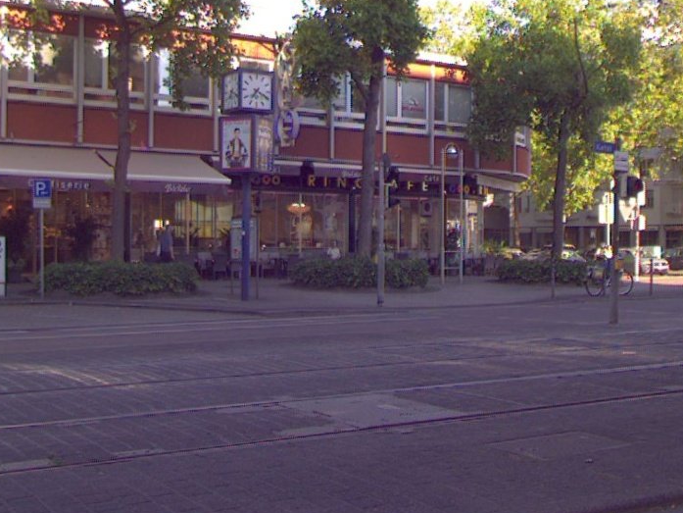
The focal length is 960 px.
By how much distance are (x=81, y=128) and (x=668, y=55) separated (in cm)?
5480

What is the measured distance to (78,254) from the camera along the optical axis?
26.5 meters

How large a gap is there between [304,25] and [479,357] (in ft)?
60.7

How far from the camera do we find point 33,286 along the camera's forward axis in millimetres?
23837

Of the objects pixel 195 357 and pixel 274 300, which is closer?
pixel 195 357

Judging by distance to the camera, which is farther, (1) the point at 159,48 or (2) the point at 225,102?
(1) the point at 159,48

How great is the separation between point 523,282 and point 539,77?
778 centimetres

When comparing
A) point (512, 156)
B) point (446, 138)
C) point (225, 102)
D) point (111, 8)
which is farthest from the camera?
point (512, 156)

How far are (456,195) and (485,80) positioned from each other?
26.6 feet

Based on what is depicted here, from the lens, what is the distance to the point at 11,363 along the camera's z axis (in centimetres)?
1015

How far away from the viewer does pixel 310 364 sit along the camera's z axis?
10179 millimetres

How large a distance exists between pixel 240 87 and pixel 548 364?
14.3 m

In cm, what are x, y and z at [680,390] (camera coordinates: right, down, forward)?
(303, 115, 871)

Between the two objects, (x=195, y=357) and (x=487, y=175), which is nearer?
(x=195, y=357)

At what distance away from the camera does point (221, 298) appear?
2157cm

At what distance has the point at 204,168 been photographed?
28.9 m

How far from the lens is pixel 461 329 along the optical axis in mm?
14438

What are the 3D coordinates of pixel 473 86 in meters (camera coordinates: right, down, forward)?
(4.62, -5.71, 33.67)

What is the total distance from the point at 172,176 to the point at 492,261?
12.5 m

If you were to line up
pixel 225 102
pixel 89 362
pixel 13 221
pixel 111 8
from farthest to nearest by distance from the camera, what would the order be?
pixel 13 221, pixel 111 8, pixel 225 102, pixel 89 362

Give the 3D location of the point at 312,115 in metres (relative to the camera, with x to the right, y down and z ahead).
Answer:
(-1.05, -4.71, 33.38)

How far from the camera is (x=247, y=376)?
9.34 m

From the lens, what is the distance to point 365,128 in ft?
96.6
